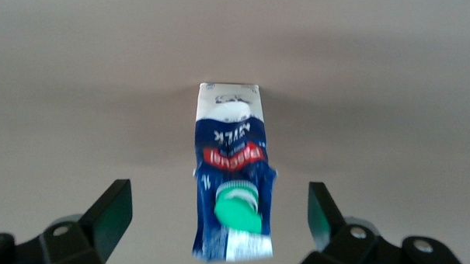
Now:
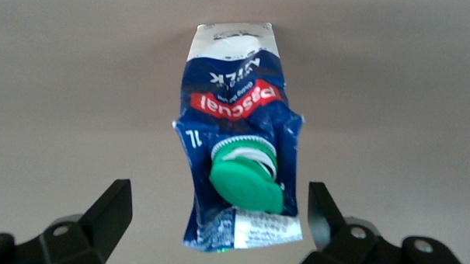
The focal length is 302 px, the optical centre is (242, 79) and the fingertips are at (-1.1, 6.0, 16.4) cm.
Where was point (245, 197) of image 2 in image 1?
[237, 223]
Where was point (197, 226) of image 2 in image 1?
[203, 242]
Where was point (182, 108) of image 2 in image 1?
[198, 161]
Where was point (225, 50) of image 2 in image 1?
[225, 113]
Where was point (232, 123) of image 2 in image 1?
[230, 172]
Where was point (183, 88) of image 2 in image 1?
[197, 145]
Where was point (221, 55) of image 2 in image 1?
[222, 117]
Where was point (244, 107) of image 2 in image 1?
[238, 161]
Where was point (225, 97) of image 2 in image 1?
[225, 152]
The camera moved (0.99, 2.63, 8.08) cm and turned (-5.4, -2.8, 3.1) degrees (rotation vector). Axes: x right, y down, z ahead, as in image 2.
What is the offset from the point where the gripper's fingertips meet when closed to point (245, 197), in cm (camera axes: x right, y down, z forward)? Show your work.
In image 1: (237, 223)
Lens distortion: small, but there's too little parallax to triangulate reliably
Depth by eye ≈ 13.6 cm
Right of the camera = (x - centre x) * depth / focal length = (245 - 242) * 13.6 / 302 = 0.1 cm
Down from the camera = (y - centre y) * depth / focal length = (197 - 79) * 13.6 / 302 = 5.3 cm
Offset = (right, down, depth) - fingertips = (0.1, 5.3, 13.6) - (-1.1, 6.0, 16.4) = (1.2, -0.7, -2.8) cm
Between the fingers? maybe
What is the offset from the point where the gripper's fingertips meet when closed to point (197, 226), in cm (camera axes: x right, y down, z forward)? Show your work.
In image 1: (203, 242)
Lens distortion: small
Without the rotation = (203, 242) rotated by (5.4, 2.8, -3.1) degrees = (227, 208)
Disparity in x = 227 - 197 = 30 px
Pixels from centre = 227 - 242 = -15 px
Depth = (focal length * move right - pixels from centre * move ahead) / disparity = (302 * 0.99 - (-15) * 8.08) / 30 = (298.98 - (-121.2)) / 30 = 420.18 / 30 = 14.0 cm
Right of the camera = (x - centre x) * depth / focal length = (197 - 242) * 14.0 / 302 = -2.1 cm
Down from the camera = (y - centre y) * depth / focal length = (226 - 79) * 14.0 / 302 = 6.8 cm
Offset = (right, down, depth) - fingertips = (-2.1, 6.8, 14.0) - (-1.1, 6.0, 16.4) = (-1.0, 0.8, -2.4) cm
Between the fingers? yes
